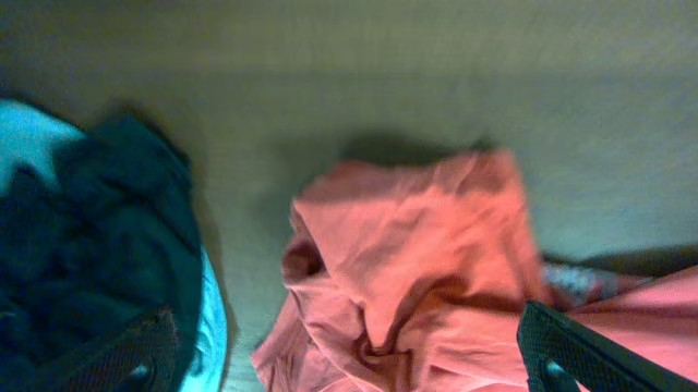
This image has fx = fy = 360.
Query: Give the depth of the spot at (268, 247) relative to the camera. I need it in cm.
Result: 29.5cm
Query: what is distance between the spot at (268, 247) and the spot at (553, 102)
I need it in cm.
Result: 24.9cm
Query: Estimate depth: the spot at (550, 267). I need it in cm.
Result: 27.3cm
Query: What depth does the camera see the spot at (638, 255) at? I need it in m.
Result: 0.265m
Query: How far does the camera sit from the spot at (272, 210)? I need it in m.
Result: 0.292m
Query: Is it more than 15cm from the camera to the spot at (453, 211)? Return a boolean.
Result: true
